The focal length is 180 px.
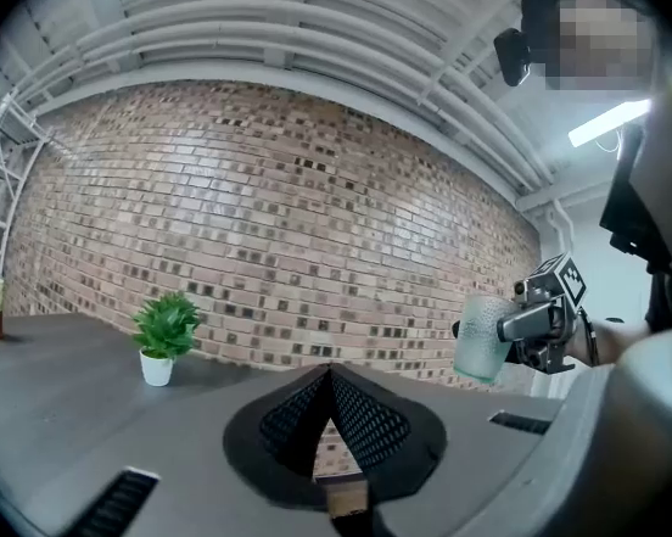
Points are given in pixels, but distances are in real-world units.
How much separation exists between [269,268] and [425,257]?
0.851 metres

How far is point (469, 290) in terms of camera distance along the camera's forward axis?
111.0 centimetres

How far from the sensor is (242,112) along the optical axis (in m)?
0.802

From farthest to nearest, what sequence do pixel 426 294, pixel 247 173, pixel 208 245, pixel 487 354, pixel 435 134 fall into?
pixel 435 134, pixel 426 294, pixel 247 173, pixel 208 245, pixel 487 354

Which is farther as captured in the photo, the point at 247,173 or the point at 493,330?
the point at 247,173

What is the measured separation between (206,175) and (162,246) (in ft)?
1.280

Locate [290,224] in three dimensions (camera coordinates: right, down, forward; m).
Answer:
(-0.208, -0.201, 0.814)

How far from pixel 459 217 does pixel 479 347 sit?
52.04 inches

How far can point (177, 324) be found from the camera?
0.403m

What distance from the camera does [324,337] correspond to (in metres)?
0.798

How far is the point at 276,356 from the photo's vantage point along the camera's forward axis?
73.1 centimetres

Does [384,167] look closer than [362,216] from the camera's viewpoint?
No

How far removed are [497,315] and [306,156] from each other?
1.020 meters

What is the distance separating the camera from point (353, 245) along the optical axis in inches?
35.09

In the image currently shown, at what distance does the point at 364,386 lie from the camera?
0.078 metres

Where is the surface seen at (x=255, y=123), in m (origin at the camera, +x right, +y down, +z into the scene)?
(-0.444, -0.809, 0.817)

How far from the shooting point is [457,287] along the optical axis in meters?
1.074

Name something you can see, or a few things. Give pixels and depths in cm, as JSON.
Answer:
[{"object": "cup", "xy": [477, 336], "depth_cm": 16.9}]
